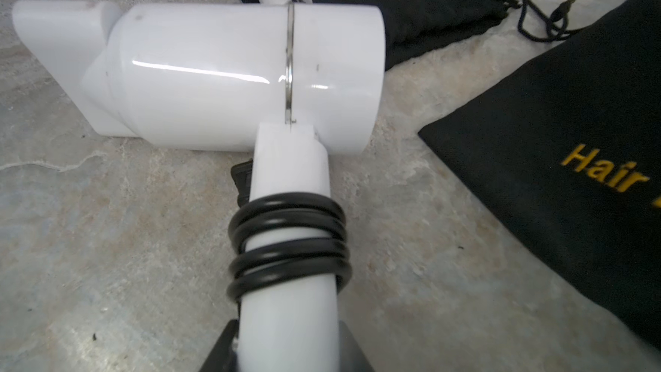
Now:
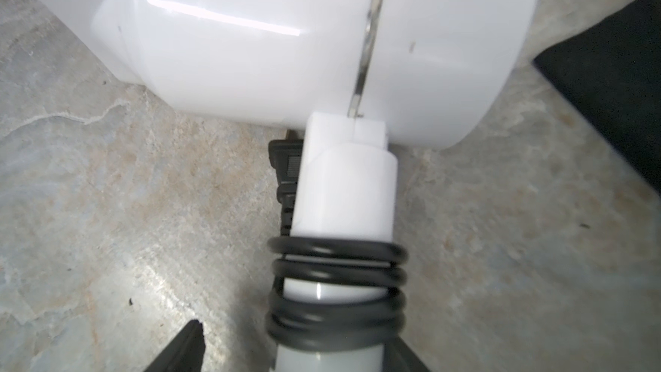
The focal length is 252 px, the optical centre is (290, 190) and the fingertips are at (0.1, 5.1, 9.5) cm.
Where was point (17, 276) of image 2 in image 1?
out of view
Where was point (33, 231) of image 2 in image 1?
out of view
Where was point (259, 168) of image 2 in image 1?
[222, 209]
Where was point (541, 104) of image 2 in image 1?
[426, 162]
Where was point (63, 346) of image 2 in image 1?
out of view
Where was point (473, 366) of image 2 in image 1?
[395, 363]
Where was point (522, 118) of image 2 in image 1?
[414, 172]
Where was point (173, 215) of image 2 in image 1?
[143, 252]
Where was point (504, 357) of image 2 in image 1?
[416, 354]
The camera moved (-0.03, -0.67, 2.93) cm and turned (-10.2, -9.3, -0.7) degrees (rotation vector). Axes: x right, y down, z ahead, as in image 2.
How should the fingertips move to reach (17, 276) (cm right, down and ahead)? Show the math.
In image 1: out of view, so can't triangulate
Depth ≈ 12.1 cm
Right of the camera ≈ -13.1 cm
Down from the camera ≈ 3.9 cm
From the fingertips = (right, down, depth) - fingertips = (-13.1, 3.9, 12.1) - (0.1, 5.1, 9.5) = (-13.2, -1.2, 2.6) cm
Would the fingertips close on that exact spot? no
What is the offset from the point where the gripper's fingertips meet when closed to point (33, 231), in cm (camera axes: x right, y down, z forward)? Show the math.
In image 1: out of view, so can't triangulate
Depth ≈ 12.5 cm
Right of the camera = (x - centre x) · depth / focal length = (33 - 290) · 12.5 / 252 = -12.7 cm
Down from the camera = (y - centre y) · depth / focal length = (231 - 190) · 12.5 / 252 = 2.0 cm
From the fingertips = (right, down, depth) - fingertips = (-12.7, 2.0, 12.5) - (0.1, 5.1, 9.5) = (-12.8, -3.1, 3.0) cm
Would the fingertips close on that exact spot? no
